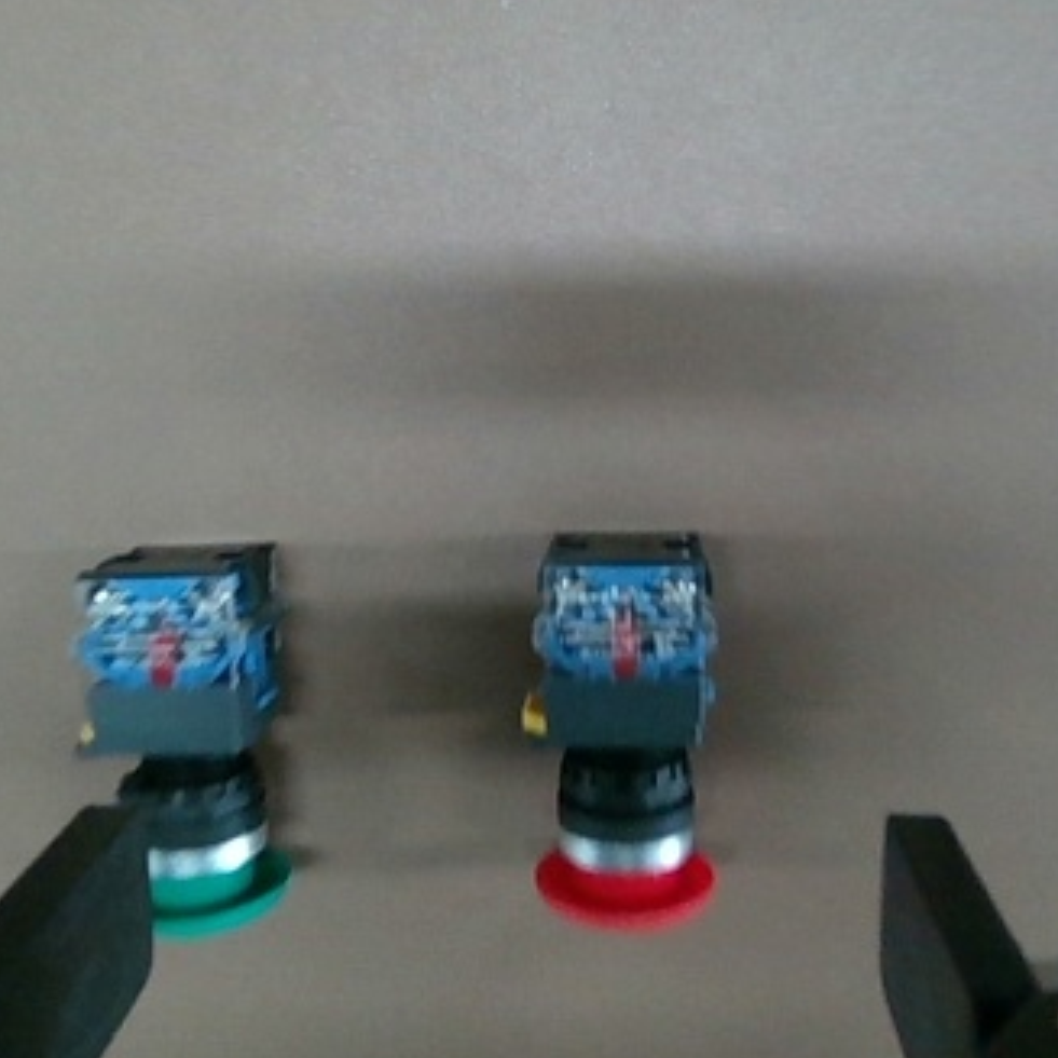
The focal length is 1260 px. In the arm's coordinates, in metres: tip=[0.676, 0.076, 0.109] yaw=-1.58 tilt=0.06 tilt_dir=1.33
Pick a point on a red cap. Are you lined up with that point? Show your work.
Red cap: at (629, 881)
Spot straight below the gripper: (576, 642)
Error right in the picture ~ 0.010 m
Error up in the picture ~ -0.053 m
Picture right, in the arm's axes = (cos(yaw), sin(yaw)) = (cos(-1.58), sin(-1.58)) = (-0.009, -1.000)
Picture up, in the arm's axes = (-sin(yaw), cos(yaw)) = (1.000, -0.009)
Move = error right * picture right + error up * picture up = 0.010 * (-0.009, -1.000) + (-0.053) * (1.000, -0.009) = (-0.053, -0.010) m
New position = tip + move = (0.676, 0.076) + (-0.053, -0.010) = (0.623, 0.066) m
Length of the move = sqrt((-0.053)**2 + (-0.010)**2) = 0.054 m
Lined up (within 0.02 m)? 0.054 >= 0.02, so no
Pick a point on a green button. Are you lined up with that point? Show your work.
Green button: at (186, 729)
Spot straight below the gripper: (576, 642)
Error right in the picture ~ -0.081 m
Error up in the picture ~ -0.018 m
Picture right, in the arm's axes = (cos(yaw), sin(yaw)) = (cos(-1.58), sin(-1.58)) = (-0.009, -1.000)
Picture up, in the arm's axes = (-sin(yaw), cos(yaw)) = (1.000, -0.009)
Move = error right * picture right + error up * picture up = -0.081 * (-0.009, -1.000) + (-0.018) * (1.000, -0.009) = (-0.017, 0.081) m
New position = tip + move = (0.676, 0.076) + (-0.017, 0.081) = (0.659, 0.157) m
Length of the move = sqrt((-0.017)**2 + 0.081**2) = 0.083 m
Lined up (within 0.02 m)? 0.083 >= 0.02, so no
